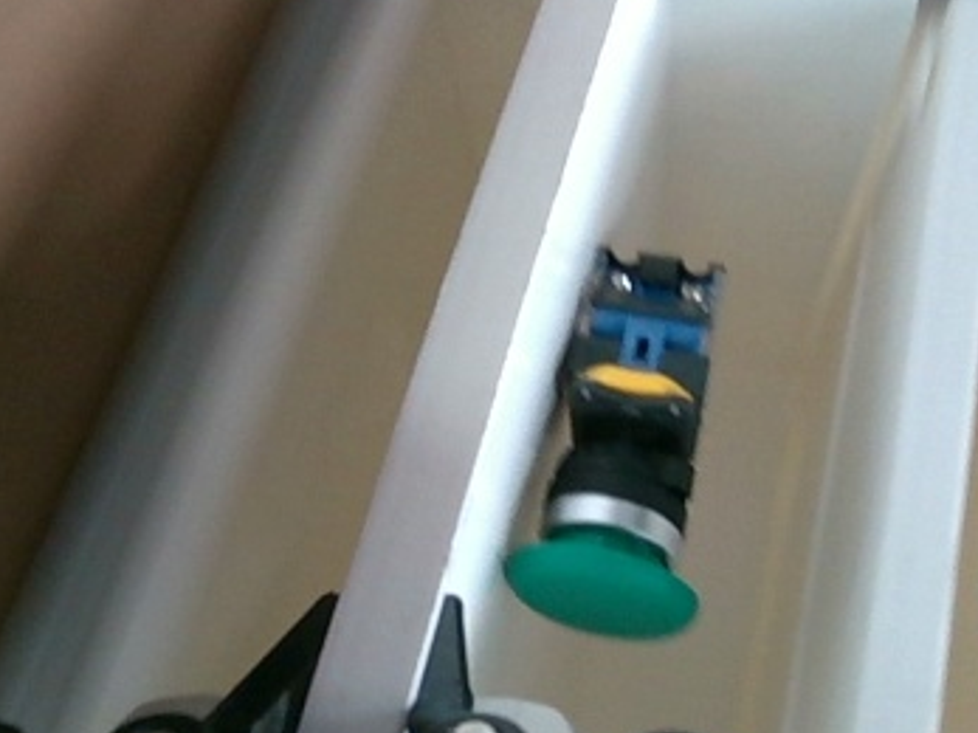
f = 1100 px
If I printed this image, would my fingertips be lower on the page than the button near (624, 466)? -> Yes
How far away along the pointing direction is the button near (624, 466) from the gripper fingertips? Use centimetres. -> 3.8 centimetres
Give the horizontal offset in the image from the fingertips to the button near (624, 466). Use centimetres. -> Right: 4.3 centimetres
